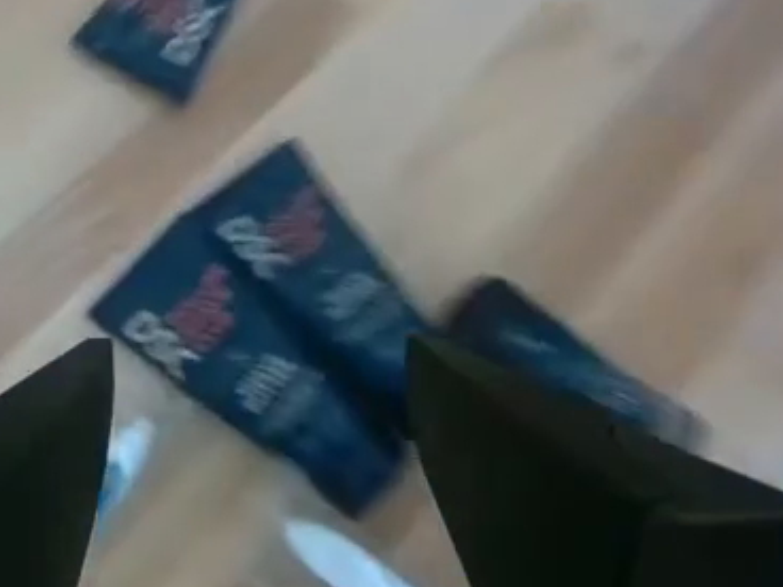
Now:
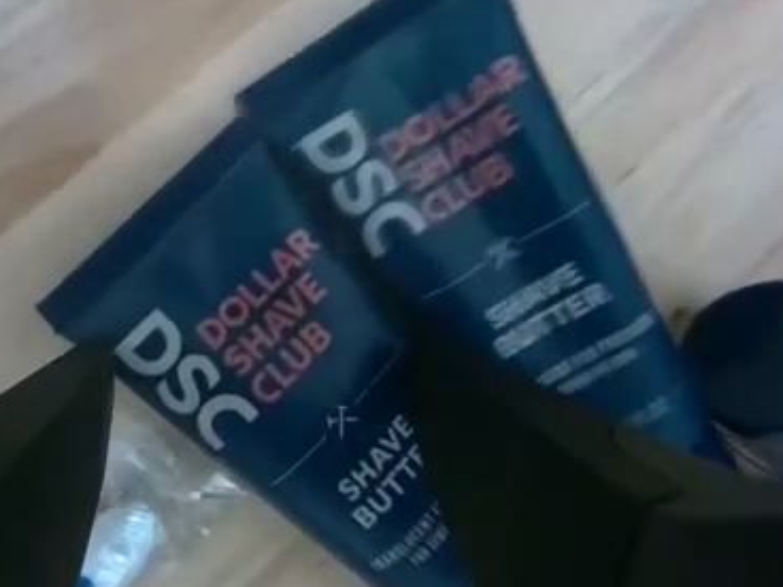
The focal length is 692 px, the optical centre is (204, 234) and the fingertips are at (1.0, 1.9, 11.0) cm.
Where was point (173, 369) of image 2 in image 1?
[153, 338]
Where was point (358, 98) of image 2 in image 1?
[247, 208]
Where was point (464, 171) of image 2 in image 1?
[302, 238]
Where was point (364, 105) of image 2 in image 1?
[246, 212]
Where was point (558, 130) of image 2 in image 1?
[338, 219]
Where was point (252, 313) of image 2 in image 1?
[193, 309]
